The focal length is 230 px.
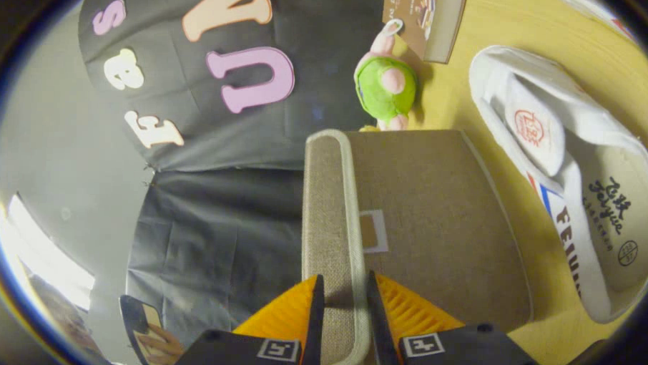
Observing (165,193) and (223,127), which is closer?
(223,127)

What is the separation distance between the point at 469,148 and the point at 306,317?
0.241 metres

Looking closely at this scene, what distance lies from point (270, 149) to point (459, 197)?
3.295ft

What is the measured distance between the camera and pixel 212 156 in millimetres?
1164

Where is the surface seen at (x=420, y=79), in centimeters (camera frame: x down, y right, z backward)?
(-21.0, 16.7, -35.3)

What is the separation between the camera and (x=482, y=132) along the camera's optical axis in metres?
0.211

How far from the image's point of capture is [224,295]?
30.35 inches

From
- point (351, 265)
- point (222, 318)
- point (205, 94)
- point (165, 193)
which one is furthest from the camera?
point (165, 193)

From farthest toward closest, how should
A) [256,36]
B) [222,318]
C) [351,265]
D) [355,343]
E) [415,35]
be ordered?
[222,318], [256,36], [415,35], [351,265], [355,343]

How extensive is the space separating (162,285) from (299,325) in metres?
1.161

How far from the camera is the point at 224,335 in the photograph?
6.6 centimetres

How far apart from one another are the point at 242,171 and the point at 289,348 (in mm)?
1171

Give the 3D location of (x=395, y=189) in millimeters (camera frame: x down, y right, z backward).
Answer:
(6, 59, -187)

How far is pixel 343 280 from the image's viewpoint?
136mm

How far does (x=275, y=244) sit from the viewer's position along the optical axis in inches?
34.89

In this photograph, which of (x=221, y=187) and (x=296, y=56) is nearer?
(x=296, y=56)

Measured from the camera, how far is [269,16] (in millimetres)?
551

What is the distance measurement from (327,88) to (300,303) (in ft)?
2.751

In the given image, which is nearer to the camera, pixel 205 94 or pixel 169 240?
pixel 205 94

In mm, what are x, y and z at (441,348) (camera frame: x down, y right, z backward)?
(66, 39, -53)

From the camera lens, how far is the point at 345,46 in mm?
653

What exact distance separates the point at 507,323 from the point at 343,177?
19.5 centimetres

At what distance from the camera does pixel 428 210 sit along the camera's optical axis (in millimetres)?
173
